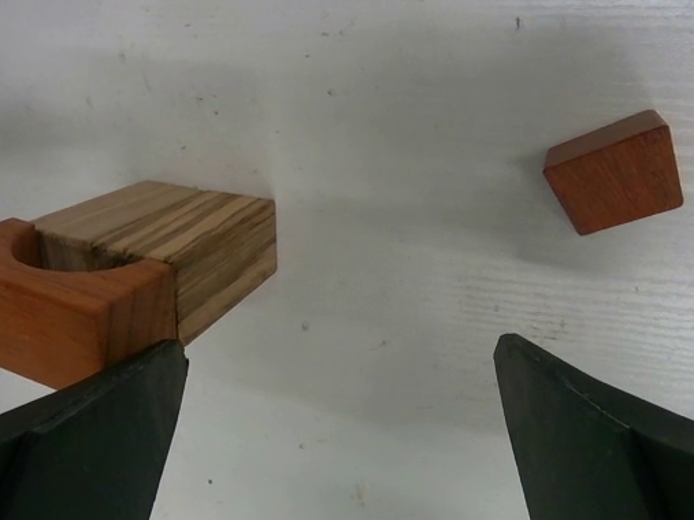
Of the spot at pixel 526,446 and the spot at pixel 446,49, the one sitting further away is the spot at pixel 446,49.
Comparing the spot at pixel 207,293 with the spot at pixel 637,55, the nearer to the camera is the spot at pixel 637,55.
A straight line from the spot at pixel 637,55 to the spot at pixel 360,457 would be 0.181 m long.
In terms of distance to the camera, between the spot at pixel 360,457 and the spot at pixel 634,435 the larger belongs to the spot at pixel 360,457.
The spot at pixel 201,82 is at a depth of 0.192 m.
